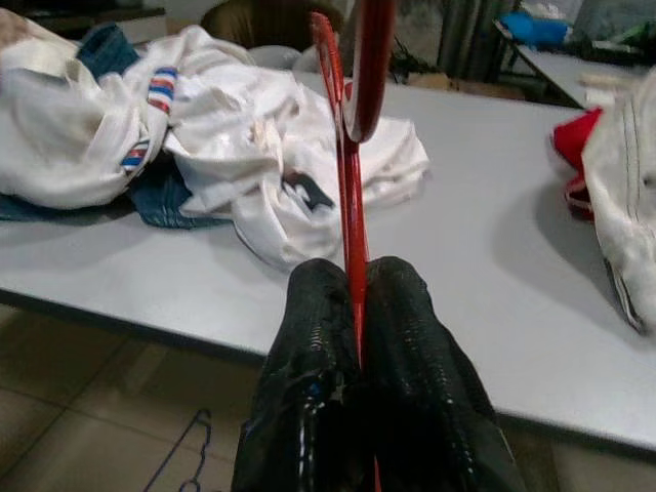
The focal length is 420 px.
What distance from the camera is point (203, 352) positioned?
24.6 centimetres

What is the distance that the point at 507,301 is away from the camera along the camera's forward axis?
0.297 meters

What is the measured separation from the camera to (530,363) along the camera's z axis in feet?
0.833

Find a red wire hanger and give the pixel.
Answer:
(351,195)

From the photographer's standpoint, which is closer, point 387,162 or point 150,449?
point 387,162

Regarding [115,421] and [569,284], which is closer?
[569,284]

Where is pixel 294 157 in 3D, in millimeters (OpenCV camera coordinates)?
(-29, -71, 349)

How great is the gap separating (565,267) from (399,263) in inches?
12.12

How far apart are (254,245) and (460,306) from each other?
0.153 m

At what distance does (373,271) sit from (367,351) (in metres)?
0.021

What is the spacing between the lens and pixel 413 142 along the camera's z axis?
0.454m

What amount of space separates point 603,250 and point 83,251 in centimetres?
38.3

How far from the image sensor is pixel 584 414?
0.228 metres

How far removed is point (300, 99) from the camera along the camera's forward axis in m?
0.437

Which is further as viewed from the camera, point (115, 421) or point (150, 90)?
point (115, 421)

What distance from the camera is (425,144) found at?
1.766 ft

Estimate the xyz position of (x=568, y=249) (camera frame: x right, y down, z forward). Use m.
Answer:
(0.207, 0.007, 0.359)

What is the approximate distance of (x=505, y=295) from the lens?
303 millimetres
